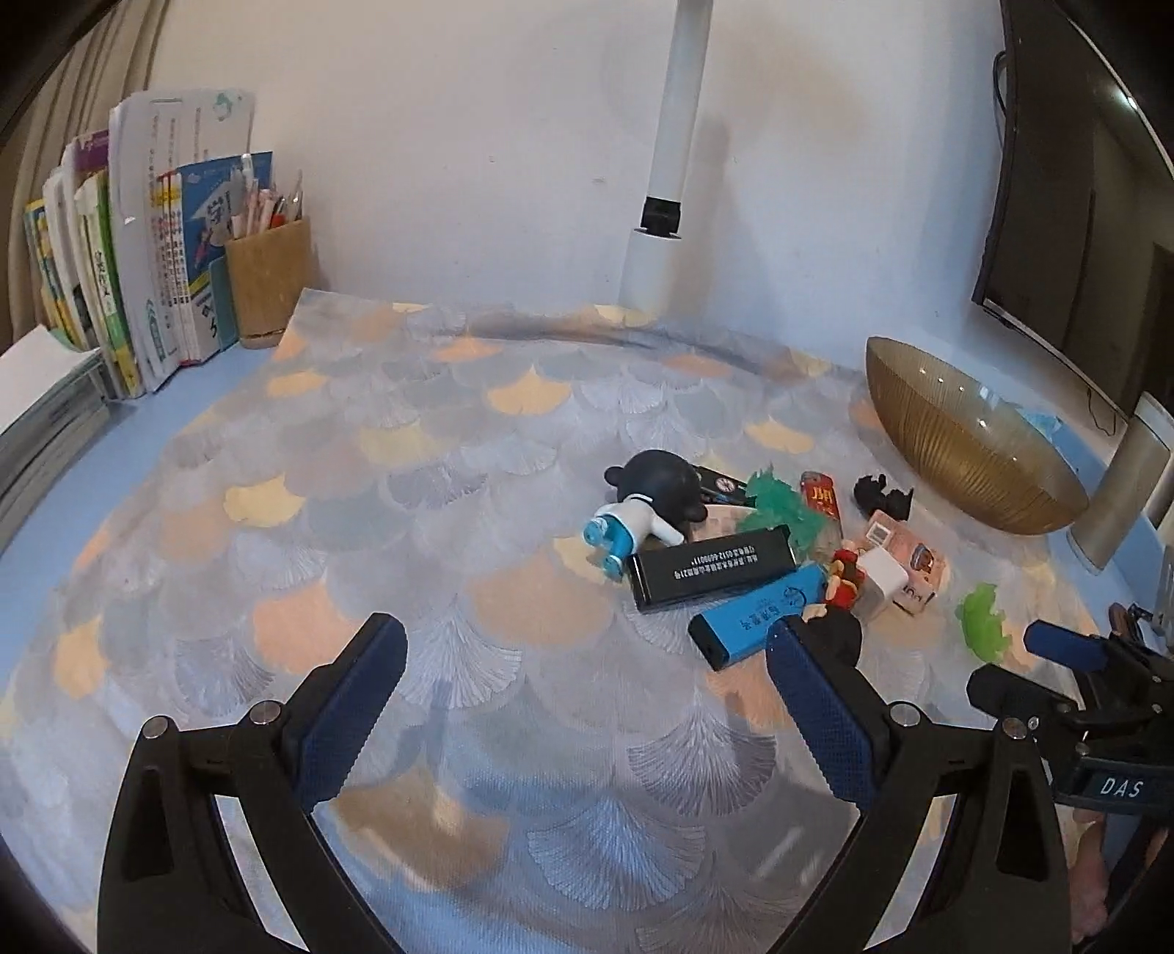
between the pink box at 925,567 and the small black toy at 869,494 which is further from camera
The small black toy
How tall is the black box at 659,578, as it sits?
Roughly 1.9 centimetres
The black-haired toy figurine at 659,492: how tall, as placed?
Roughly 3.1 centimetres
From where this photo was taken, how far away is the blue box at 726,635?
Roughly 16.4 centimetres
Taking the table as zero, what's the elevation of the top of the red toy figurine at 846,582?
Roughly 3.4 centimetres
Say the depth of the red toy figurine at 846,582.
Roughly 16.5 centimetres
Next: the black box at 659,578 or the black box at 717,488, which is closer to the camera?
The black box at 659,578
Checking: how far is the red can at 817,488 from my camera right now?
Roughly 25.3 centimetres
